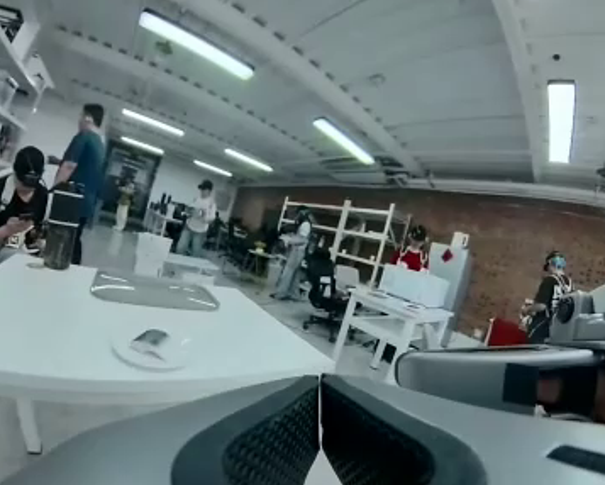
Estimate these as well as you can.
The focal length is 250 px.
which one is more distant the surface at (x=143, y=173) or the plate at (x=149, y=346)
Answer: The surface at (x=143, y=173)
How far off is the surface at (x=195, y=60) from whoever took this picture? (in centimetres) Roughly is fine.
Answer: Around 285 cm
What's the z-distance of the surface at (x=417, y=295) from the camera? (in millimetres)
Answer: Around 1814 mm
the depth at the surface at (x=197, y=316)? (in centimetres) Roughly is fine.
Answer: Around 66 cm
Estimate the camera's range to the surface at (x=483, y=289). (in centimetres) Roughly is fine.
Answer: Around 315 cm
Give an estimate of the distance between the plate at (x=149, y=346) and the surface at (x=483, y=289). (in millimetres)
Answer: Around 4003 mm
